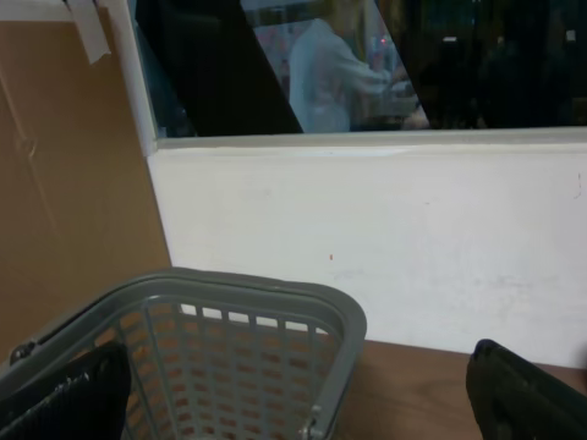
Estimate, in the real 3D scene, the distance from the spot at pixel <568, 267> to the spot at pixel <42, 113>. Estimated: 77.5cm.
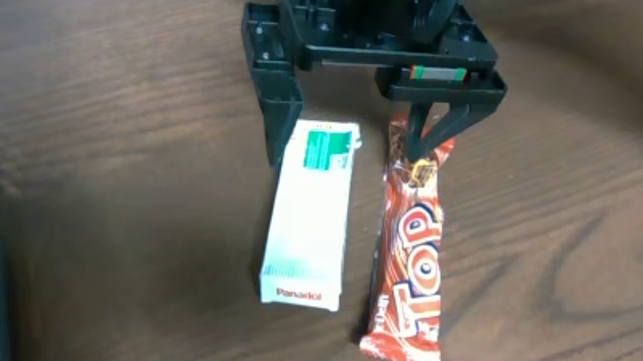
Estimate, in the real 3D scene, the distance from the spot at pixel <598, 342> to the spot at pixel <373, 275>. Estimated: 16.1cm.
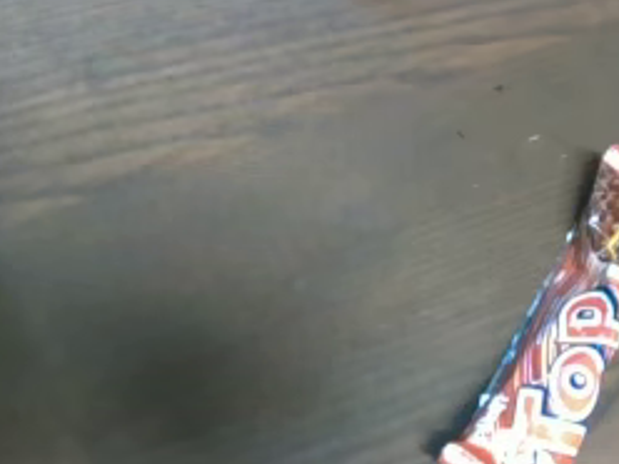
Estimate, in the real 3D scene, the distance from the spot at pixel <203, 328> to the spot at pixel <300, 280>. Estimated: 4.8cm.
